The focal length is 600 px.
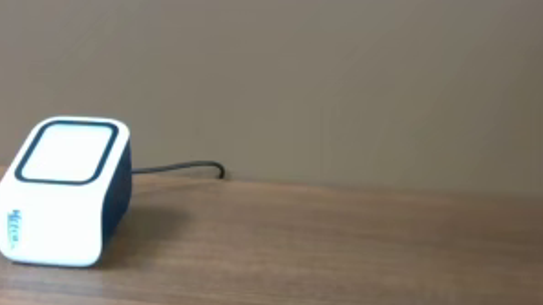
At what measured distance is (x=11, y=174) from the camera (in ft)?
1.573

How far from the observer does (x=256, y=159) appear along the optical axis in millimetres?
633

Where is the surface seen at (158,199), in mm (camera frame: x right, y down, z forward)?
(-113, 48, 592)

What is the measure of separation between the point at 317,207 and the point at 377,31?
0.580 feet

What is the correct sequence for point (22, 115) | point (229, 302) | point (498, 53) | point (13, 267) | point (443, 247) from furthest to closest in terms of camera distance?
point (22, 115) > point (498, 53) > point (443, 247) > point (13, 267) > point (229, 302)

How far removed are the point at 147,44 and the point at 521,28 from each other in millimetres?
358

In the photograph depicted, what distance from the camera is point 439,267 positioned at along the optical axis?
48.3 centimetres

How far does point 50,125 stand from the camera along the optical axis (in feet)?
1.731

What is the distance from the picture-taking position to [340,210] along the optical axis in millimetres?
574

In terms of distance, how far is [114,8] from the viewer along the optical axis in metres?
0.592

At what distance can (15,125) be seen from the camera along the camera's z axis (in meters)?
0.650

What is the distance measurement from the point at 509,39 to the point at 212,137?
305mm

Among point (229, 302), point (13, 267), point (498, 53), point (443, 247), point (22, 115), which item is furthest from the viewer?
point (22, 115)

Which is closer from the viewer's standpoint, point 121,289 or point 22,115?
point 121,289

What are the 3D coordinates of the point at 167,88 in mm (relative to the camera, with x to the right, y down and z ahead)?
(-107, -64, 616)

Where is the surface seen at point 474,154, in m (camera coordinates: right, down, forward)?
(0.206, 0.003, 0.605)

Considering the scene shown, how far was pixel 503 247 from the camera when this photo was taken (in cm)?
51.5

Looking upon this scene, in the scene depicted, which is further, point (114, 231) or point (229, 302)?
point (114, 231)

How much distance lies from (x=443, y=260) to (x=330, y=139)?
0.595 ft

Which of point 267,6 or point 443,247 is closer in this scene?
point 443,247

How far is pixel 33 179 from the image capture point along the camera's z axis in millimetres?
473

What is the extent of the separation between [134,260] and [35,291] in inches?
3.16

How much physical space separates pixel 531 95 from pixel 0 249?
1.633ft
